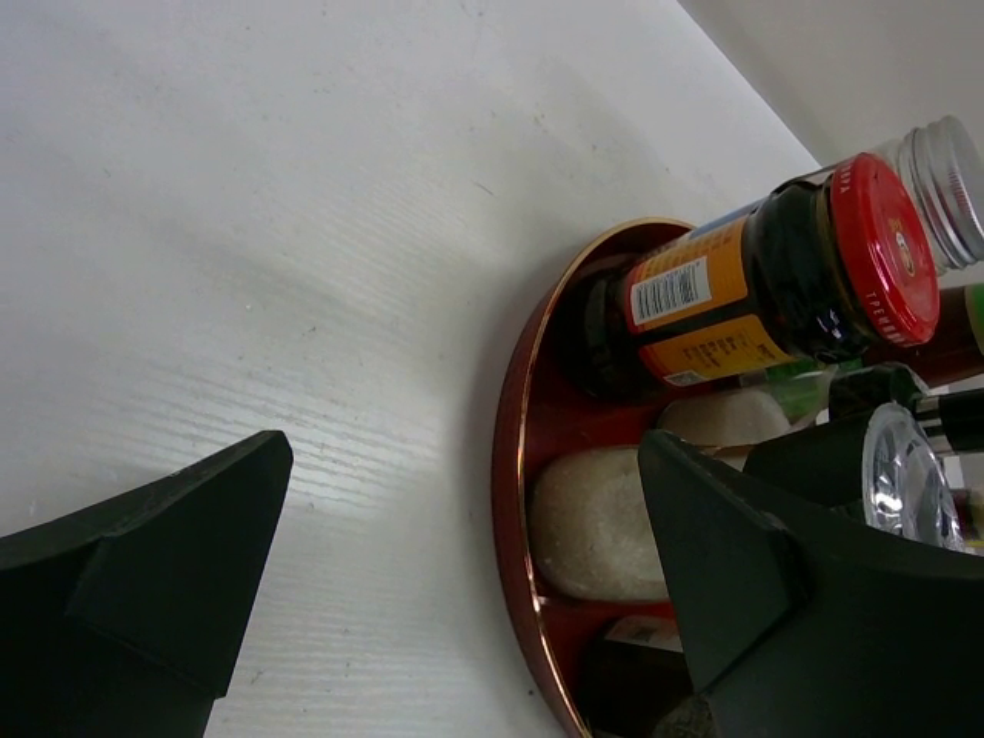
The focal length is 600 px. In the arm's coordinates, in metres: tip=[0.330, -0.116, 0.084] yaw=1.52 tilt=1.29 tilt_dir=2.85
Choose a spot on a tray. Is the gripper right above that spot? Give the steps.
Tray: at (548, 422)
Spot straight below the gripper: (330, 479)
Gap right in the image ≈ 0.099 m
Gap up in the image ≈ 0.034 m
Image right, in the arm's axes = (cos(yaw), sin(yaw)) = (cos(1.52), sin(1.52)) = (0.051, 0.999)
Image up, in the arm's axes = (-sin(yaw), cos(yaw)) = (-0.999, 0.051)
Move = gap right × image right + gap up × image up = 0.099 × (0.051, 0.999) + 0.034 × (-0.999, 0.051) = (-0.029, 0.101) m
New position = tip + move = (0.330, -0.116) + (-0.029, 0.101) = (0.301, -0.015) m
Length of the move = √((-0.029)² + 0.101²) = 0.105 m
Lined up (within 0.02 m)? 0.105 ≥ 0.02, so no
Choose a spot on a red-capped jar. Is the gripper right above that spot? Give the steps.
Red-capped jar: at (818, 272)
Spot straight below the gripper: (330, 479)
Gap right in the image ≈ 0.101 m
Gap up in the image ≈ 0.059 m
Image right, in the arm's axes = (cos(yaw), sin(yaw)) = (cos(1.52), sin(1.52)) = (0.051, 0.999)
Image up, in the arm's axes = (-sin(yaw), cos(yaw)) = (-0.999, 0.051)
Move = gap right × image right + gap up × image up = 0.101 × (0.051, 0.999) + 0.059 × (-0.999, 0.051) = (-0.054, 0.104) m
New position = tip + move = (0.330, -0.116) + (-0.054, 0.104) = (0.276, -0.012) m
Length of the move = √((-0.054)² + 0.104²) = 0.117 m
Lined up (within 0.02 m)? 0.117 ≥ 0.02, so no
